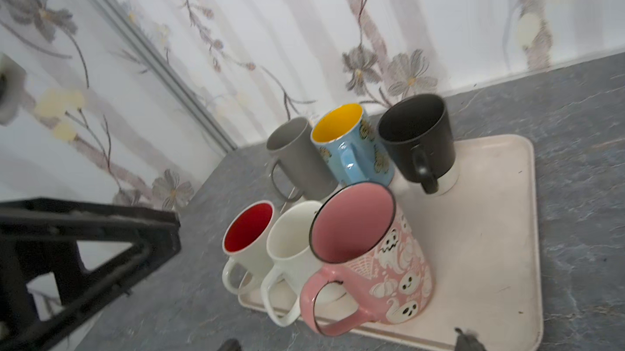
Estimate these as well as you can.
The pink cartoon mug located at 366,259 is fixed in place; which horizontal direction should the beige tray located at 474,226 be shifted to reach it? left
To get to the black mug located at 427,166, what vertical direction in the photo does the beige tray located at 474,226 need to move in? up
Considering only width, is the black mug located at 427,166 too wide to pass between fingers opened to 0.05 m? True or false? True.
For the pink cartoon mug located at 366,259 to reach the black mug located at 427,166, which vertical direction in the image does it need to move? up
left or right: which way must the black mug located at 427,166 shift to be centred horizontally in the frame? left
